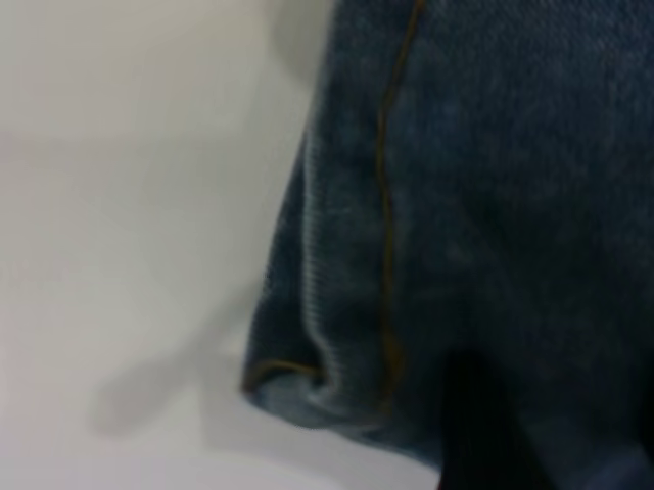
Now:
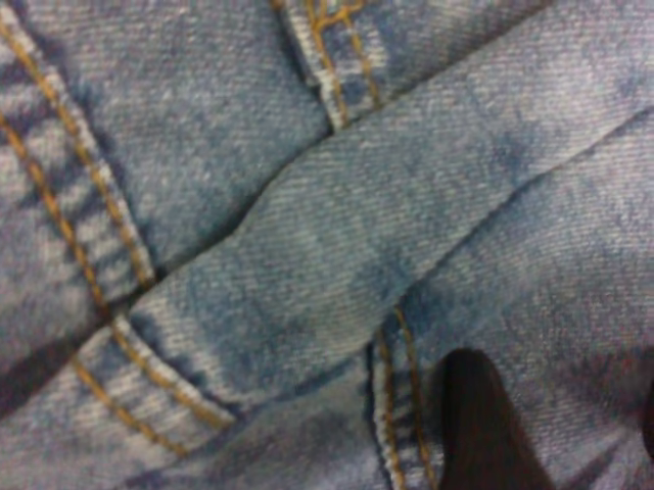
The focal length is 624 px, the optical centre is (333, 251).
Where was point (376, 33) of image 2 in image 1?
out of view
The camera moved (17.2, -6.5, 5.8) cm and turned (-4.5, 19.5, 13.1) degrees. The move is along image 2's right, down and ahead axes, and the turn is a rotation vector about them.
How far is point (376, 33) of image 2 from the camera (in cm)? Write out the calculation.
In image 1: out of view, so can't triangulate
Estimated depth ≈ 10.0 cm
